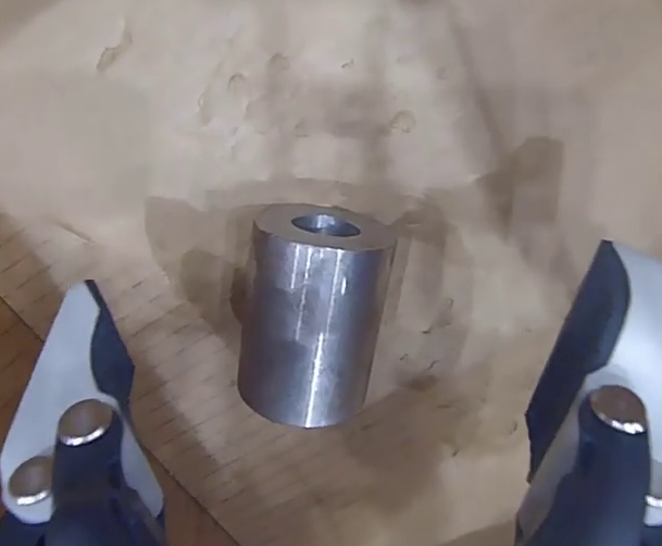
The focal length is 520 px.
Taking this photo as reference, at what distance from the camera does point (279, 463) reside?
0.636ft

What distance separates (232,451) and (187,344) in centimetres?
4.4

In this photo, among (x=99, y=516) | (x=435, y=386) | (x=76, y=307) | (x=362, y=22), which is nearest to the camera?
(x=99, y=516)

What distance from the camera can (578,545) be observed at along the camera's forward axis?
6.3 cm

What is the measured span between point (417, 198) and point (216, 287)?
6.7 cm

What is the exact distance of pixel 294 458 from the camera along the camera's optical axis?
0.632 ft

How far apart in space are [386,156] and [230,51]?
0.051m

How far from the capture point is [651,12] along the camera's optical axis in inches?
5.13

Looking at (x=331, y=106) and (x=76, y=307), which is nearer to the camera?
(x=76, y=307)

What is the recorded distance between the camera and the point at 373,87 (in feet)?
0.466

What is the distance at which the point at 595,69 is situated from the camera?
0.137 meters

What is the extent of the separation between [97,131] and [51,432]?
9.0 centimetres

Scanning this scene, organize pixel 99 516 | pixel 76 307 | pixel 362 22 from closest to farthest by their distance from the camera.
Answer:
pixel 99 516
pixel 76 307
pixel 362 22

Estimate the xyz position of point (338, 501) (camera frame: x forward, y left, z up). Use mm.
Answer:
(200, -3, -85)

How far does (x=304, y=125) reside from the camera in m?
0.147

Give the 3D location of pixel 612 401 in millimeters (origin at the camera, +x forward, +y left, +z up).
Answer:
(74, -40, -19)

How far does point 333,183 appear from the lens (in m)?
0.153

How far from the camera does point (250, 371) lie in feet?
0.470

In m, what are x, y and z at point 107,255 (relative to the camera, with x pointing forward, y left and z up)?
(0.165, 0.068, 0.004)

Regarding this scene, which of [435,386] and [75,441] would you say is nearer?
[75,441]

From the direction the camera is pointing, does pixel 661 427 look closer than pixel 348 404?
Yes

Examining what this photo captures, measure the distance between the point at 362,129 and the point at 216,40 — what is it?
0.046 meters

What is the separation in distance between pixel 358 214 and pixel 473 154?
38 millimetres
